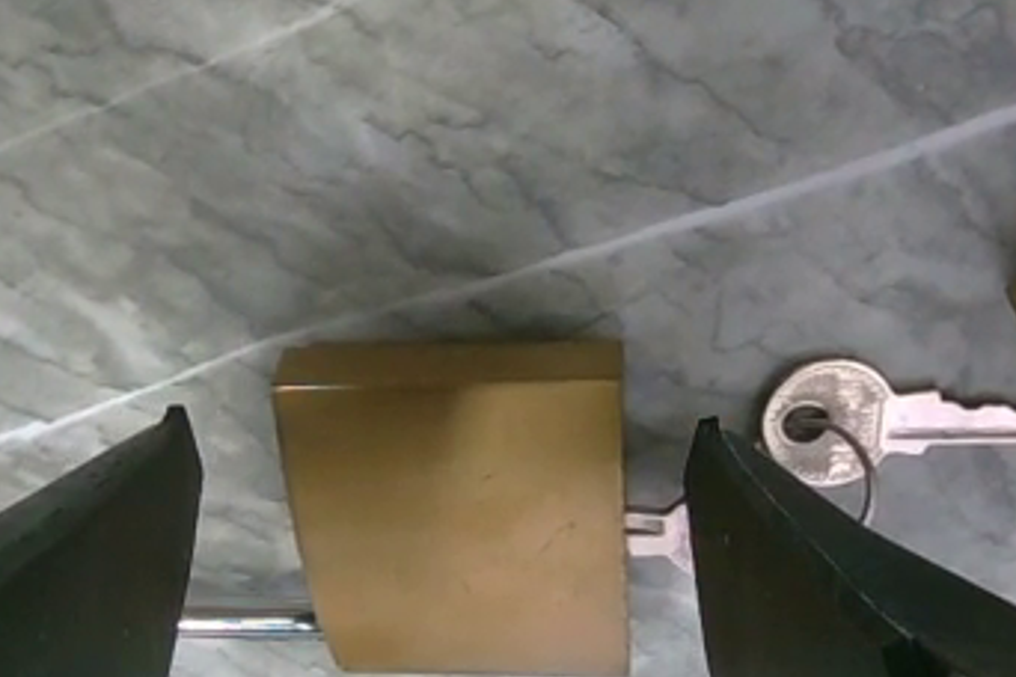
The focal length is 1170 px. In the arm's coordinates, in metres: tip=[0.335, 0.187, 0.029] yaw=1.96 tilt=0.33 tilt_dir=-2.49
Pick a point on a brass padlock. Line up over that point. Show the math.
Brass padlock: at (456, 506)
Where the gripper would land: (436, 442)
Gap right in the picture ~ 0.002 m
Gap up in the picture ~ -0.011 m
Picture right, in the arm's axes = (cos(yaw), sin(yaw)) = (cos(1.96), sin(1.96)) = (-0.379, 0.925)
Picture up, in the arm's axes = (-sin(yaw), cos(yaw)) = (-0.925, -0.379)
Move = gap right * picture right + gap up * picture up = 0.002 * (-0.379, 0.925) + (-0.011) * (-0.925, -0.379) = (0.009, 0.006) m
New position = tip + move = (0.335, 0.187) + (0.009, 0.006) = (0.344, 0.193) m
Length of the move = sqrt(0.009**2 + 0.006**2) = 0.011 m
Lined up before the move (within 0.02 m)? 0.011 < 0.02, so yes
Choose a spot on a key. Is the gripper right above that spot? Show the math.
Key: at (886, 411)
Where the gripper would land: (436, 442)
Gap right in the picture ~ 0.060 m
Gap up in the picture ~ -0.002 m
Picture right, in the arm's axes = (cos(yaw), sin(yaw)) = (cos(1.96), sin(1.96)) = (-0.379, 0.925)
Picture up, in the arm's axes = (-sin(yaw), cos(yaw)) = (-0.925, -0.379)
Move = gap right * picture right + gap up * picture up = 0.060 * (-0.379, 0.925) + (-0.002) * (-0.925, -0.379) = (-0.021, 0.056) m
New position = tip + move = (0.335, 0.187) + (-0.021, 0.056) = (0.314, 0.243) m
Length of the move = sqrt((-0.021)**2 + 0.056**2) = 0.060 m
Lined up (within 0.02 m)? 0.060 >= 0.02, so no
